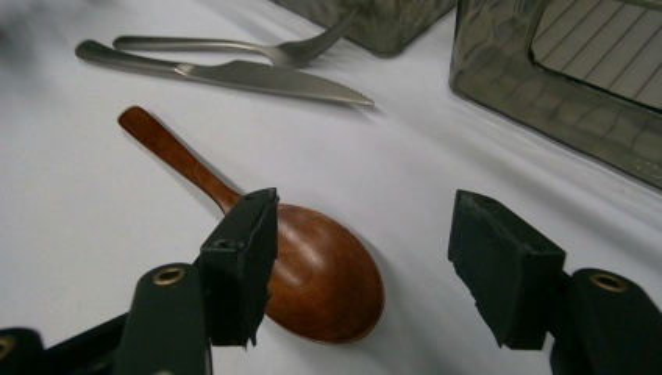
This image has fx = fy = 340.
Need depth of the worktop located at (71, 235) from the camera. Report lengths in inches.
6.5
Find the distance between pixel (476, 144) and the camera. Report lengths in inches.
5.8
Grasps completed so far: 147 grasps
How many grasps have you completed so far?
147 grasps.
What depth does the camera see pixel (476, 83) at (inches)?
5.9
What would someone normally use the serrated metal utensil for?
It is a knife, normally used for cutting food.
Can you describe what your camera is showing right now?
My open gripper is over a white surface with a brown wooden spoon, a metal knife and fork, and translucent grey containers behind them.
Between pixel (286, 291) and pixel (397, 28), which is further from where the shot was taken?
pixel (397, 28)
